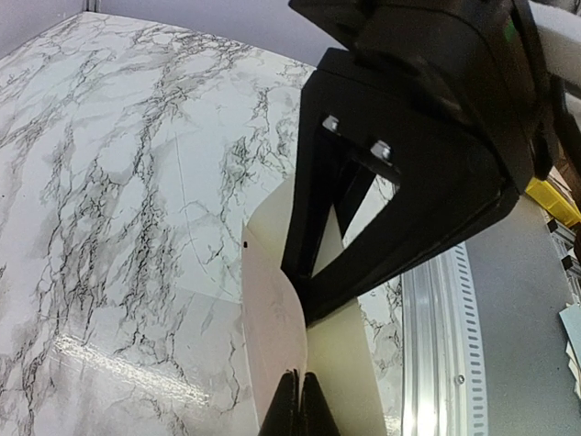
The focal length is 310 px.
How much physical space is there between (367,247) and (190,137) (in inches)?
12.73

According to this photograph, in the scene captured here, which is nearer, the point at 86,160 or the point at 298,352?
the point at 298,352

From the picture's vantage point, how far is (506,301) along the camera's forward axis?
1.211ft

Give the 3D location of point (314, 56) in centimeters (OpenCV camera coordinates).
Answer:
(5.0, -34.7, 60.4)

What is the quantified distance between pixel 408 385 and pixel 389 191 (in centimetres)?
25.4

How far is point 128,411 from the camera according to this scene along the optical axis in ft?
0.568

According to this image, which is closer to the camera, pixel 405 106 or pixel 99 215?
pixel 405 106

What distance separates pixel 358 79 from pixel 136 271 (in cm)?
23.7

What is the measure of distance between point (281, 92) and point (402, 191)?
456 millimetres

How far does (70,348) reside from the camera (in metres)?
0.182

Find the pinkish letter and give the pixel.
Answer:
(273, 319)

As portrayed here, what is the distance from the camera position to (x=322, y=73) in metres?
0.083

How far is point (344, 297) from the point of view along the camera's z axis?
0.293 feet

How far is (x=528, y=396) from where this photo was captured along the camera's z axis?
28.2cm

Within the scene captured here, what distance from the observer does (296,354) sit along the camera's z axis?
9.3 centimetres

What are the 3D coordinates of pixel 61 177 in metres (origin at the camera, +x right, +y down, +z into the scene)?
(-0.238, -0.043, 0.262)

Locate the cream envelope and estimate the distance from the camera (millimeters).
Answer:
[355,374], 90 millimeters

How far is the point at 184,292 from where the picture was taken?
24.4 centimetres

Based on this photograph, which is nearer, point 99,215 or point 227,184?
point 99,215
